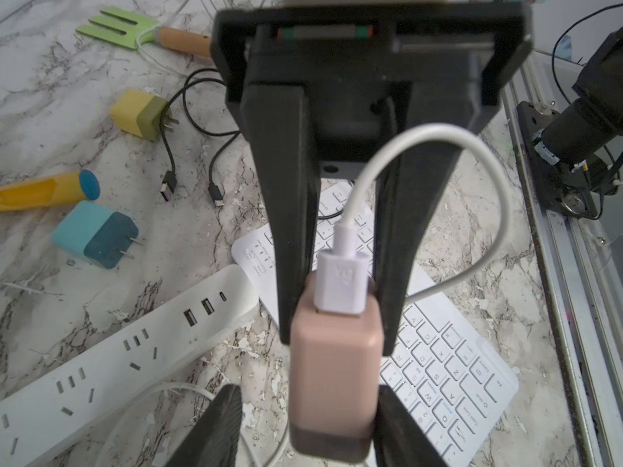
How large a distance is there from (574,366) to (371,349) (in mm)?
312

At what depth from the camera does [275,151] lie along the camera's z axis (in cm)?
7.6

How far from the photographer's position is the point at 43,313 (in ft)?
0.677

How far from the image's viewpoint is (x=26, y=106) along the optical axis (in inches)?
11.47

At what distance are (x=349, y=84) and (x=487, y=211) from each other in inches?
13.15

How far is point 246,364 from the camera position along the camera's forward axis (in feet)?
0.712

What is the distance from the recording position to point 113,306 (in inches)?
8.57

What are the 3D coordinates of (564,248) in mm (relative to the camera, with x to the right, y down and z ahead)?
(292, 16, 330)

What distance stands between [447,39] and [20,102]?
42.5 centimetres

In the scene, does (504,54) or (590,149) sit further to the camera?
(590,149)

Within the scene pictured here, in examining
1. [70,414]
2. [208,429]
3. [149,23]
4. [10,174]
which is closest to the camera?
[208,429]

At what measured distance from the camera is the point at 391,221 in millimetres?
80

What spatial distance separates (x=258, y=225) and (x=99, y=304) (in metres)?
0.146

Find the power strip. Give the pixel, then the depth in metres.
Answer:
(96, 372), 0.175 metres

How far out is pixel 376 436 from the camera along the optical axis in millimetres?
85

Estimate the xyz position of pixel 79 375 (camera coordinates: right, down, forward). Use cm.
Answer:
(-15.2, 8.7, 17.3)

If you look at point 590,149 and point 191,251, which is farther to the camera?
point 590,149

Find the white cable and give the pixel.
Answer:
[506,205]

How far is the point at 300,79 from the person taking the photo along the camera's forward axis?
76 mm
